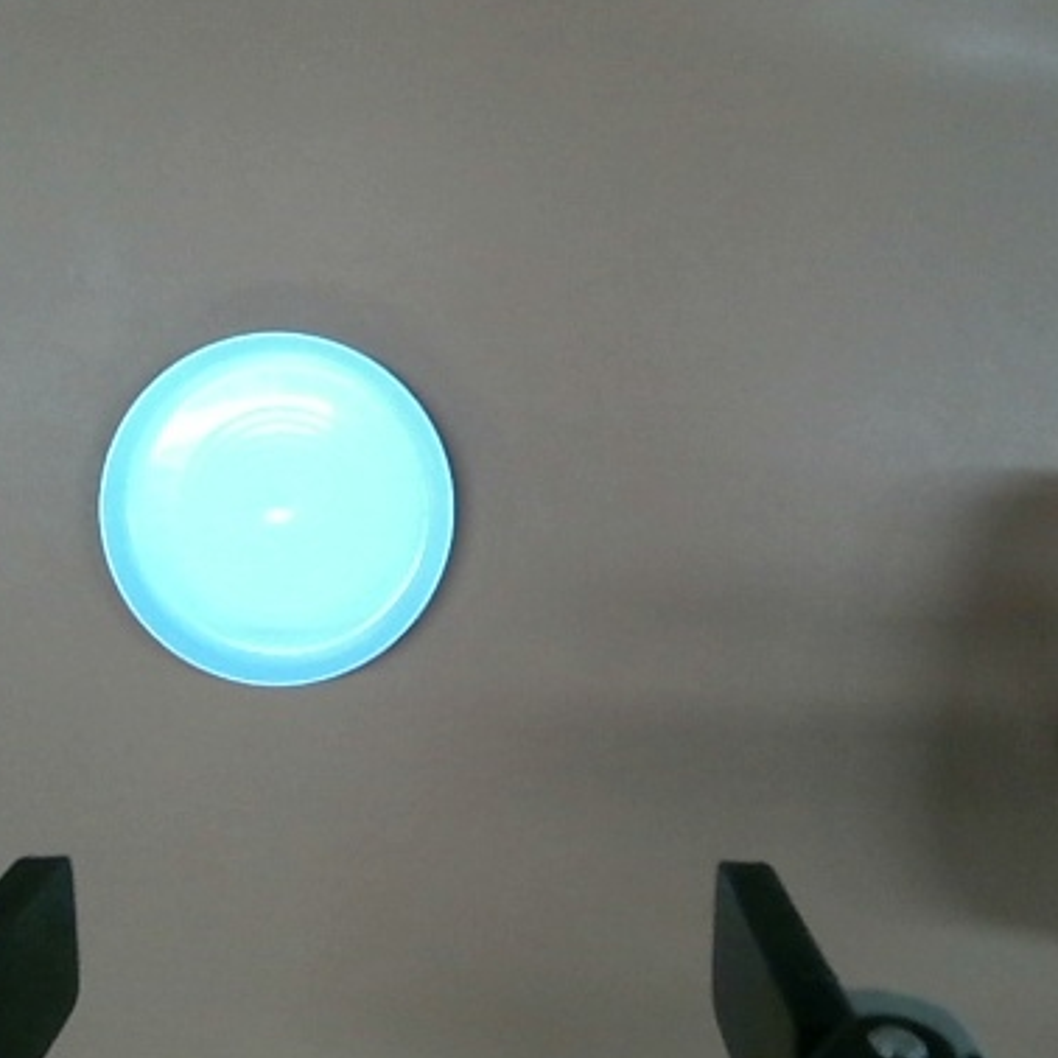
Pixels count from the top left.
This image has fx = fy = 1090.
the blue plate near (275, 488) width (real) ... 18 centimeters
